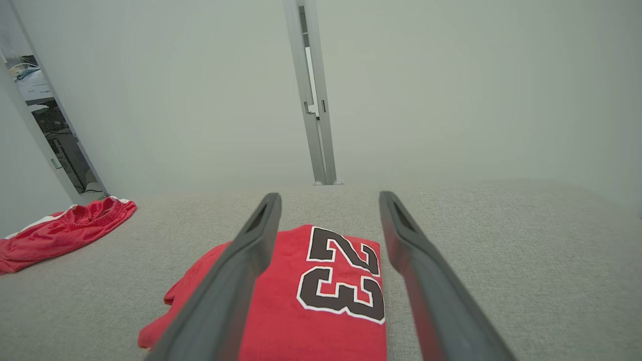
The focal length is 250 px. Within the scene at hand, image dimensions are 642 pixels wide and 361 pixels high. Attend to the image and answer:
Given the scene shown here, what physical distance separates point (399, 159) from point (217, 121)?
1.996ft

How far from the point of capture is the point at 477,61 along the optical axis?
60.7 centimetres

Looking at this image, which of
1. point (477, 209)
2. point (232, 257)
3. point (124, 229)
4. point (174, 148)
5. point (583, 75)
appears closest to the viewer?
point (232, 257)

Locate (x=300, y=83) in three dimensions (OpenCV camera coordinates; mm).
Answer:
(-64, -279, 722)

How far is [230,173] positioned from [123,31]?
1.847 ft

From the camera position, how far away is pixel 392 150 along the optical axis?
2.458 ft

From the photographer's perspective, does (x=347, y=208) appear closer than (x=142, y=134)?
Yes

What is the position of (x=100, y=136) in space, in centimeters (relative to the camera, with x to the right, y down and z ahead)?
(-89.9, -17.2, 96.9)

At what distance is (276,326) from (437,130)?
66.9 centimetres

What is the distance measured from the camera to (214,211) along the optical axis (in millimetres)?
470

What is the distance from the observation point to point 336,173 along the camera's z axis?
82.6 cm

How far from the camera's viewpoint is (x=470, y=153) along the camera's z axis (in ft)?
2.321

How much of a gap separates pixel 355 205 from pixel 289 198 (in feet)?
0.434

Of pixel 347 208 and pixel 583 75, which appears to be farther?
pixel 583 75

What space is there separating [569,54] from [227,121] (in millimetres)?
944

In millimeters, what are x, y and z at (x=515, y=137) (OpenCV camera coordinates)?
(526, -114, 663)

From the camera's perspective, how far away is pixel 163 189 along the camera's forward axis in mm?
1023

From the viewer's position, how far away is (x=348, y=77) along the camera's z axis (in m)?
0.686

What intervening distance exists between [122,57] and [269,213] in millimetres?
1047

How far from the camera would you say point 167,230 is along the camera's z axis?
1.399 ft

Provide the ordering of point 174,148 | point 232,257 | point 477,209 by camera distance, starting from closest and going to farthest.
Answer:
1. point 232,257
2. point 477,209
3. point 174,148

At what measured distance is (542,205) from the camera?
0.359 metres

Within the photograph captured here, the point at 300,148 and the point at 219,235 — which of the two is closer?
the point at 219,235
